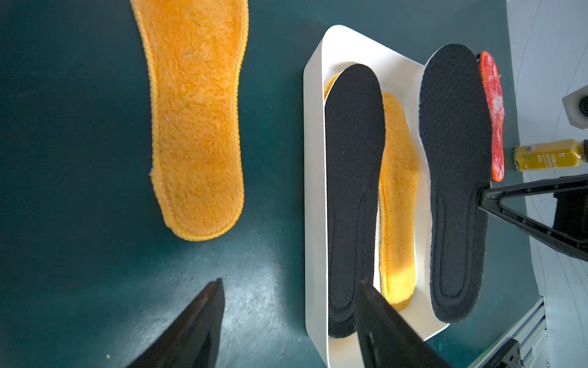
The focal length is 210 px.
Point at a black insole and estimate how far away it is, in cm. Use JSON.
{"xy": [454, 114], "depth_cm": 18.0}
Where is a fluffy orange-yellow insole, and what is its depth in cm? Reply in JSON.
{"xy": [193, 32], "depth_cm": 14.4}
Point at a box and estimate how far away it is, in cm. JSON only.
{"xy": [344, 49], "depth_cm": 19.0}
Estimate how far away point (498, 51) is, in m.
0.458
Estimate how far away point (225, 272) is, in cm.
15.4
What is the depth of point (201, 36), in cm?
14.7
